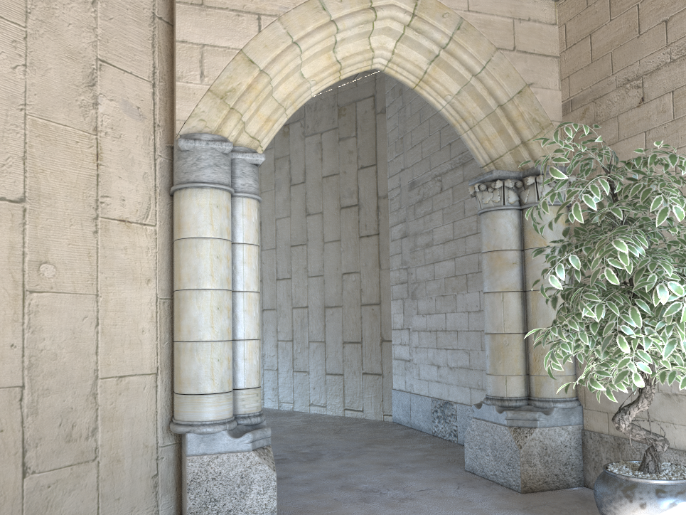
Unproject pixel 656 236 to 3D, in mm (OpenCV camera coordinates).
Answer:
(1171, -78, 2368)

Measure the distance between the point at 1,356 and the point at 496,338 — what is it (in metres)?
2.44

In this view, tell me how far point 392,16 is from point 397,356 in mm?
3218

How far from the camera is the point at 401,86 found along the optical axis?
576cm

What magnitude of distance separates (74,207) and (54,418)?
837mm

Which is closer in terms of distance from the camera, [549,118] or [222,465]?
[222,465]

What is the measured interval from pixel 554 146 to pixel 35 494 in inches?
120

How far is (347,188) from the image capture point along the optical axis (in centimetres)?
636

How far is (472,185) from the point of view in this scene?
12.3ft

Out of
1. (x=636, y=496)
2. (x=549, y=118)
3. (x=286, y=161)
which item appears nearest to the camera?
(x=636, y=496)

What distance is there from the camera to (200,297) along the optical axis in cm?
280

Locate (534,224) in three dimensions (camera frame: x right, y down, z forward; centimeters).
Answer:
(75, -13, 247)

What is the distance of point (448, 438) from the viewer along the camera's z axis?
4.73 meters

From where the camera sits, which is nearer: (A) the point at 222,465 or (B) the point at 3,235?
(B) the point at 3,235

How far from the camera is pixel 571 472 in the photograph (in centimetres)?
330

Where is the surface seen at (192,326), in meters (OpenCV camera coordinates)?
(-0.67, 0.31, 2.78)

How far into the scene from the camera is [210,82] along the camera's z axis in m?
2.98

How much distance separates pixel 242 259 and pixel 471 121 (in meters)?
1.55

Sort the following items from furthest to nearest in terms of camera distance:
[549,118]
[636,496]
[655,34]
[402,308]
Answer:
[402,308], [549,118], [655,34], [636,496]

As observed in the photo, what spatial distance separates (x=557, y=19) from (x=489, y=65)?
0.56 metres

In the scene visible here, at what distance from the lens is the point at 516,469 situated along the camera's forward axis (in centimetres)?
325

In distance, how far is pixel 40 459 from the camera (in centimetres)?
232

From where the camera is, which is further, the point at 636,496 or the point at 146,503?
the point at 146,503
